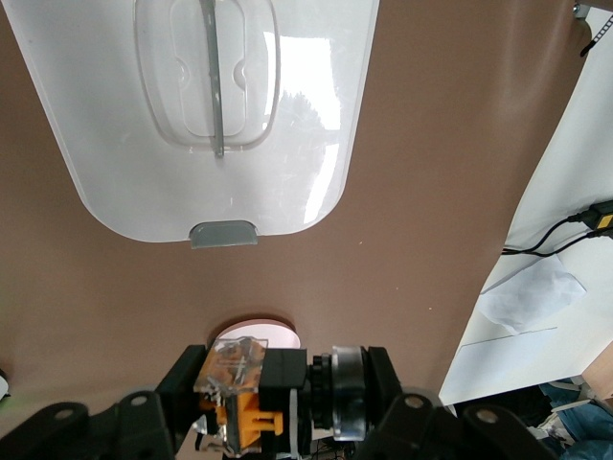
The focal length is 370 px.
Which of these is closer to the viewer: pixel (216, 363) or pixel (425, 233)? Pixel (216, 363) is in front.
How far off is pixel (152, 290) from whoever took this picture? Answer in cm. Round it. Somewhere near 61 cm.
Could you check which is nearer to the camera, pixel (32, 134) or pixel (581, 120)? Should be pixel (32, 134).
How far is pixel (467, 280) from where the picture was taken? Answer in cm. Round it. 77 cm.
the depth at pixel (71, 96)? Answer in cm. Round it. 26 cm or so.
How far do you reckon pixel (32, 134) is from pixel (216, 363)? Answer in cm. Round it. Estimated: 42 cm.
